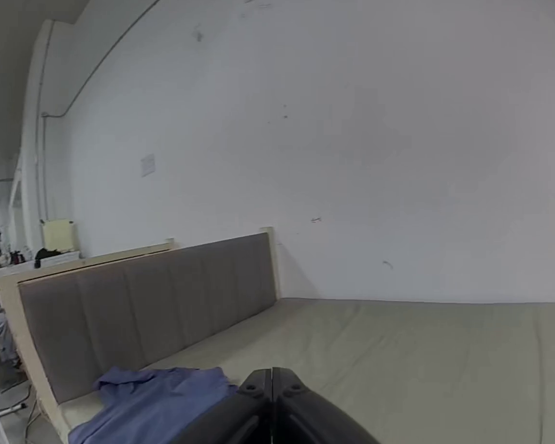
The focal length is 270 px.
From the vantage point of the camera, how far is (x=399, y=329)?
0.823 metres

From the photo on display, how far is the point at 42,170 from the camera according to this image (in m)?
3.208

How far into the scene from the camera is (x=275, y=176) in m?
1.430

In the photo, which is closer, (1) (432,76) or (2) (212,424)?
(2) (212,424)

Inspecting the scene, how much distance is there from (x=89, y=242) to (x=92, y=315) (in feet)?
9.724

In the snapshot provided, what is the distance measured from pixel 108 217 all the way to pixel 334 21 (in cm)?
266.2

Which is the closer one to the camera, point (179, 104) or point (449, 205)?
point (449, 205)

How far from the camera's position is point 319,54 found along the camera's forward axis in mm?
1239

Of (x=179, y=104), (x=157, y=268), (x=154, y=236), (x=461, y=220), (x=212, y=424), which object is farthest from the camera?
(x=154, y=236)

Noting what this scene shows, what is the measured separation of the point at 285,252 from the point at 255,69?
3.462 feet

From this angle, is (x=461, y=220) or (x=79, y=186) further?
(x=79, y=186)

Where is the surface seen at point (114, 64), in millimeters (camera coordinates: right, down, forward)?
(-1769, -1828, 2419)

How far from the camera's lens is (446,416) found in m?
0.379

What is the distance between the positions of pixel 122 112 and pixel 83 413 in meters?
2.621

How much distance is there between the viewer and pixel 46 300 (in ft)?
1.760

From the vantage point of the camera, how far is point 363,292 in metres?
1.210

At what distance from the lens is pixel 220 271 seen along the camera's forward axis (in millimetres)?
1095

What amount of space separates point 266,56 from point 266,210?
34.90 inches

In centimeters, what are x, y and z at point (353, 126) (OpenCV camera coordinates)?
(34.6, -44.1, 118.9)

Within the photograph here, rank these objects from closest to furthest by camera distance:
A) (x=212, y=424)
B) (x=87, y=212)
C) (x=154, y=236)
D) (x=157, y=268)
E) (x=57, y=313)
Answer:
(x=212, y=424) < (x=57, y=313) < (x=157, y=268) < (x=154, y=236) < (x=87, y=212)

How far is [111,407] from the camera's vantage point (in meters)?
0.478

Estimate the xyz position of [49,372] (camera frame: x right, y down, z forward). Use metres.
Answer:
(-0.621, 0.384, 0.490)

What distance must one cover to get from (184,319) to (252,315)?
1.278ft
